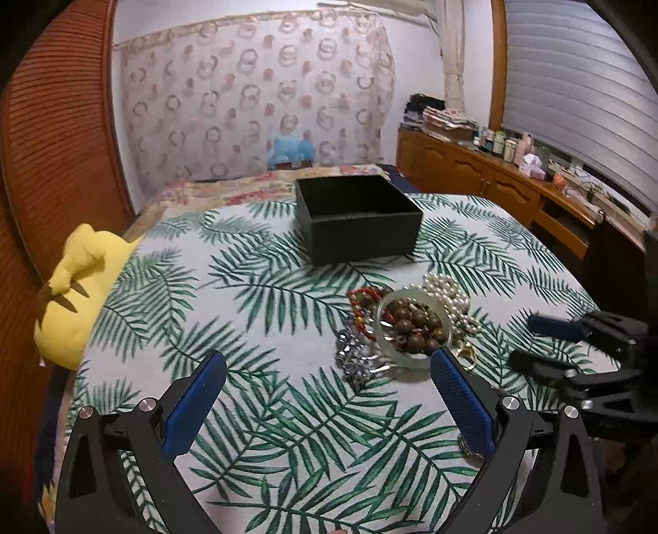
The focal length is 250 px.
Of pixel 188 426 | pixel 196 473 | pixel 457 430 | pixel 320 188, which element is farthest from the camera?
pixel 320 188

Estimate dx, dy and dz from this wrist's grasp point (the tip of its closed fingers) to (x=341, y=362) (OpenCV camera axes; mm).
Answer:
(10, 30, 61)

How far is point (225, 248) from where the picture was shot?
0.301 meters

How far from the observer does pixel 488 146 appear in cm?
137.9

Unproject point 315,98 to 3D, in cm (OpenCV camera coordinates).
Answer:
(-10.7, -148.8, 168.4)

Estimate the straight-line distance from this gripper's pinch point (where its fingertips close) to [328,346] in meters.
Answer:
0.074

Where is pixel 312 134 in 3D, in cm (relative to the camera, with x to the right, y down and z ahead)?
(-13.7, -122.9, 187.8)

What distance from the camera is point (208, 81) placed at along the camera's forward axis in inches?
52.98

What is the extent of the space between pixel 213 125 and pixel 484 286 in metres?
2.135

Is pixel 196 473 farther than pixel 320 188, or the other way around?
pixel 320 188

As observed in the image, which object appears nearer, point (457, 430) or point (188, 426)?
point (188, 426)

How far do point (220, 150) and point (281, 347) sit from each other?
6.869 ft

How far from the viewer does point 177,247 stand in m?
0.306

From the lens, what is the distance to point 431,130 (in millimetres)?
1605

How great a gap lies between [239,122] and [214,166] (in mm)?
427

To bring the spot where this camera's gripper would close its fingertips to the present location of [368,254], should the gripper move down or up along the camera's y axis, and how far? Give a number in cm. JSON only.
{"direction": "up", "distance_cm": 6.3}

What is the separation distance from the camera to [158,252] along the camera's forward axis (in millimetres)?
299

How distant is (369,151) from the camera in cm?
203.2

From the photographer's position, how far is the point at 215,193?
3.966 ft

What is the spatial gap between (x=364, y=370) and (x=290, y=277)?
130 mm

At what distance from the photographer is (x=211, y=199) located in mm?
1157

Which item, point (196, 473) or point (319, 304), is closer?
point (196, 473)

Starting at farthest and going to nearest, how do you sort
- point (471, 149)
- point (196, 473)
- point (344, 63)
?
point (344, 63)
point (471, 149)
point (196, 473)

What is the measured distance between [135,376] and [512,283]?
0.423m

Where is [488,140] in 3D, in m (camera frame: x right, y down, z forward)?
(1.181, -1.031, 1.378)

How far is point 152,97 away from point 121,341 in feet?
7.224

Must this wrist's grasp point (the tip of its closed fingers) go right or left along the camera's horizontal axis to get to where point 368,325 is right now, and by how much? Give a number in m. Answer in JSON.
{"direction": "right", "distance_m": 0.034}
